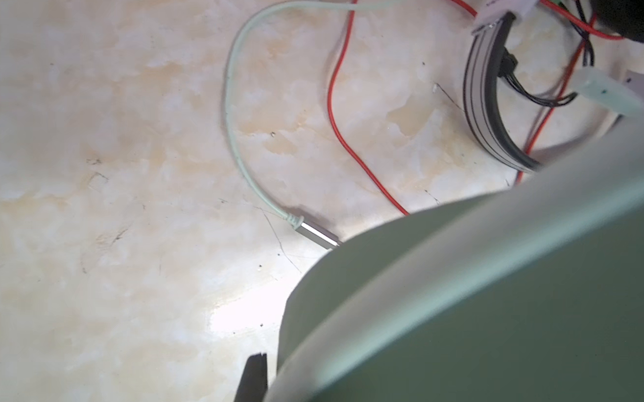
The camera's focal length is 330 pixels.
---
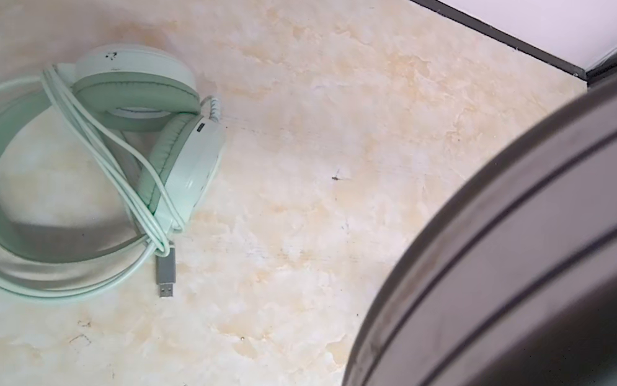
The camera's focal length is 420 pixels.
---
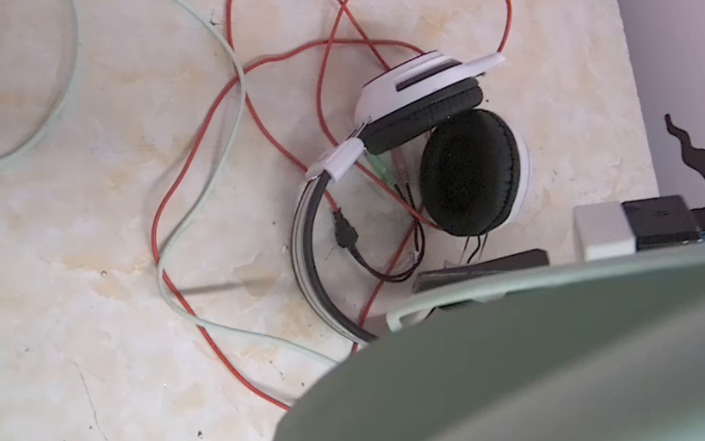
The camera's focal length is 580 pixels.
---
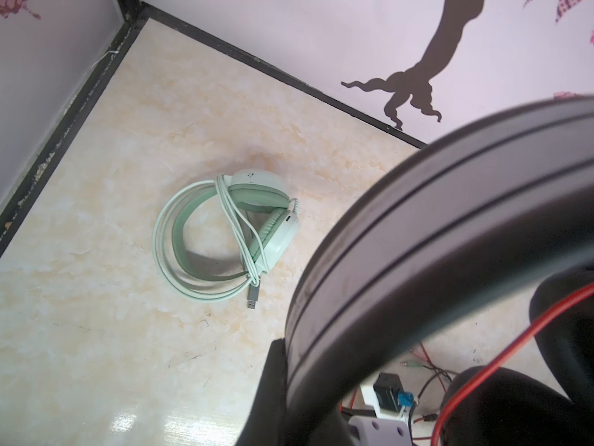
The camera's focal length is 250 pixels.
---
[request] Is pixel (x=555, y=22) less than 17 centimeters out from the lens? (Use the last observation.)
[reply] no
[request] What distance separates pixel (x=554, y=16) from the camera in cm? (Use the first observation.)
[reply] 31.3 centimeters
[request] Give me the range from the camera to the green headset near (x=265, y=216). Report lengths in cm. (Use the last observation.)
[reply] 38.9 centimeters
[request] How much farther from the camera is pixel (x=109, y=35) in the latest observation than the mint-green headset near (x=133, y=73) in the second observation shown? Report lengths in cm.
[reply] 11.8 centimeters
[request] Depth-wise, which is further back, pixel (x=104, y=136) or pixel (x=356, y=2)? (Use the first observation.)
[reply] pixel (x=356, y=2)
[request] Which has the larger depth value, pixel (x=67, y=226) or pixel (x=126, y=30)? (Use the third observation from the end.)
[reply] pixel (x=126, y=30)
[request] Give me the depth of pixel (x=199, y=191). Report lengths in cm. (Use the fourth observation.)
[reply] 40.5 centimeters
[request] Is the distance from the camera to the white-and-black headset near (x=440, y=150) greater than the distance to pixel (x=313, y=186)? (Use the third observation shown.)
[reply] yes
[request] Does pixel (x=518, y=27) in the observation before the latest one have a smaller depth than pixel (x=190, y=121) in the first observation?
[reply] no
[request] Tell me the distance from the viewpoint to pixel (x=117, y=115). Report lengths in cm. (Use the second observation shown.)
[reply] 36.8 centimeters
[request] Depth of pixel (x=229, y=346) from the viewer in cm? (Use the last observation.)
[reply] 40.1 centimeters
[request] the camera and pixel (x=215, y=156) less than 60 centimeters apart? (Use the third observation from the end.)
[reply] yes
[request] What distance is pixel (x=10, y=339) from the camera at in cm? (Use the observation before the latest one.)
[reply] 32.9 centimeters
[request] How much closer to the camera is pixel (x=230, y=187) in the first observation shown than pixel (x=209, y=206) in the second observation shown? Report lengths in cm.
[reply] 19.3 centimeters
